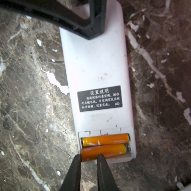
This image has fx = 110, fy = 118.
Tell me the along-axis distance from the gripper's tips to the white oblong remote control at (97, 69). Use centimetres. 2.9 centimetres
